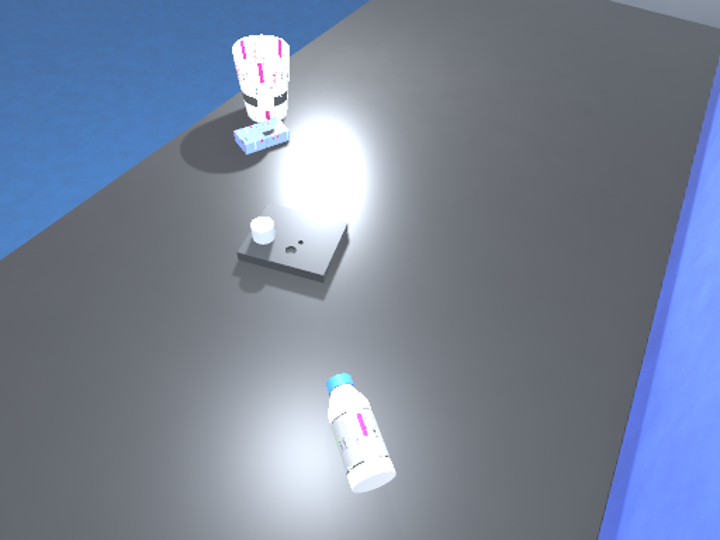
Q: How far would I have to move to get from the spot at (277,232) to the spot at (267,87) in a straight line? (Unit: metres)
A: 0.299
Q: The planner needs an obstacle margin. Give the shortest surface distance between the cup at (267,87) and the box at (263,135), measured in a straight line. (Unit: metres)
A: 0.015
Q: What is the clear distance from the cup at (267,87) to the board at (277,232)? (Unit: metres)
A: 0.231
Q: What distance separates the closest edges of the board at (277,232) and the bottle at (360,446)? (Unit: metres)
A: 0.162
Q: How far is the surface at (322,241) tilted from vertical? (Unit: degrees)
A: 90
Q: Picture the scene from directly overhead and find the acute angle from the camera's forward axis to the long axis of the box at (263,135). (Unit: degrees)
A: 53
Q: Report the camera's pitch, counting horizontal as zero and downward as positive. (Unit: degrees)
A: 50
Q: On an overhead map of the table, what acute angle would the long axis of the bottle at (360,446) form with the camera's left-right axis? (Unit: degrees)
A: 71
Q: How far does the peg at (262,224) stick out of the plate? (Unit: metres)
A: 0.024
